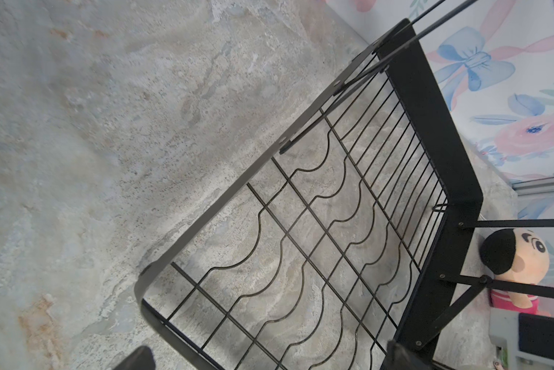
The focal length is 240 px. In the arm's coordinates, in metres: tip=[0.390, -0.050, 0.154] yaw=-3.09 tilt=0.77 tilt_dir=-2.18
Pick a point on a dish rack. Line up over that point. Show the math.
Dish rack: pixel (315, 267)
Going straight down, the gripper lands at: (191, 295)
Offset right in the picture ≈ 0.135 m
Offset up in the picture ≈ 0.016 m
Picture right, in the arm's axes = (cos(yaw), sin(yaw)) = (cos(-3.09), sin(-3.09)) = (-0.999, -0.052)
Picture up, in the arm's axes = (-sin(yaw), cos(yaw)) = (0.052, -0.999)
Move = offset right × picture right + offset up × picture up = 0.135 × (-0.999, -0.052) + 0.016 × (0.052, -0.999) = (-0.134, -0.023) m
New position = tip + move = (0.390, -0.050) + (-0.134, -0.023) = (0.256, -0.073) m
Distance to move = √((-0.134)² + (-0.023)²) = 0.136 m
Lined up to begin with (within 0.02 m)? 0.136 ≥ 0.02, so no
